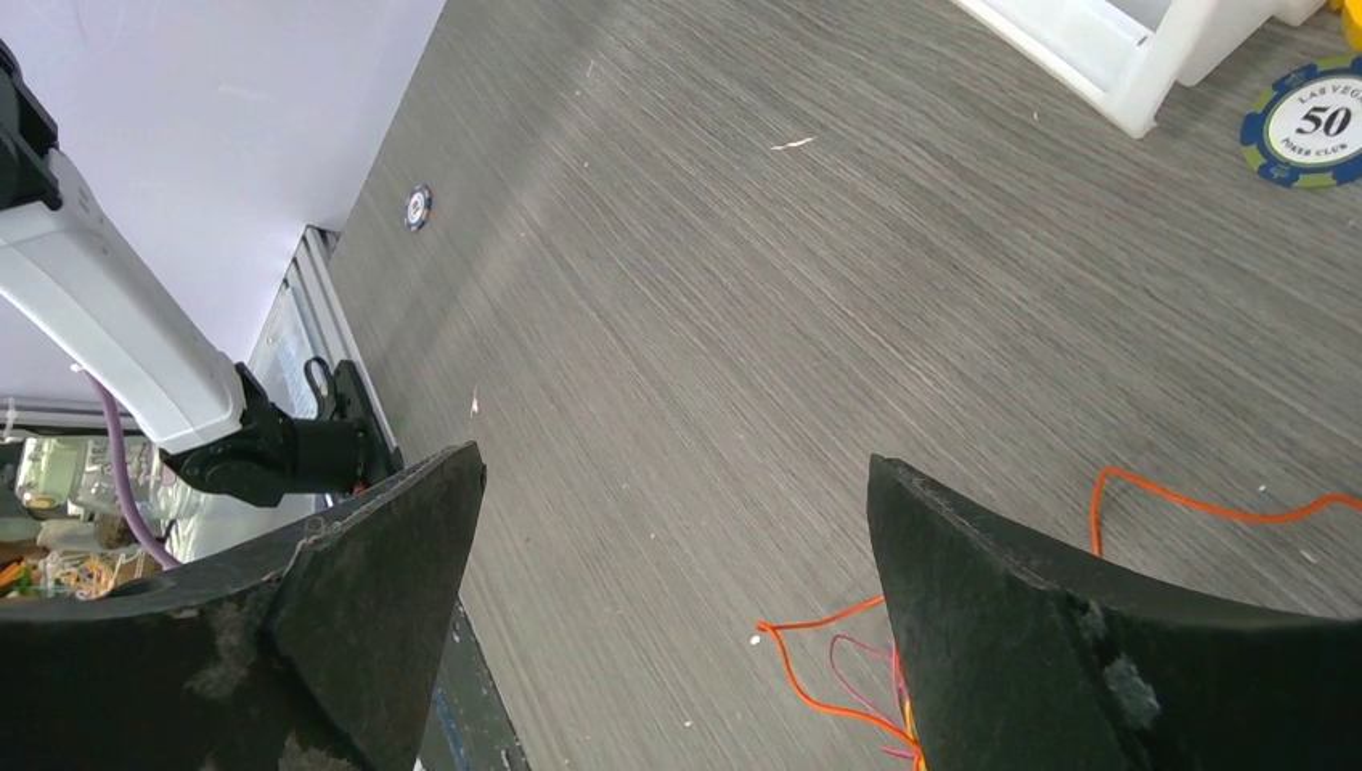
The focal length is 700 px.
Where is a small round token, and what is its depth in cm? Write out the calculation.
Position in the image: (1303, 121)
Edge pixels: (1300, 66), (1300, 187)
Size in pixels = 187 - 66 = 121 px
True size: about 3.8 cm
Depth = focal length * true size / size in pixels = 700 * 3.8 / 121 = 22.0 cm
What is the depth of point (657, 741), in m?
0.359
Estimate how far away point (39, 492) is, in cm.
77.6
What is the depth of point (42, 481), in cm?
77.6
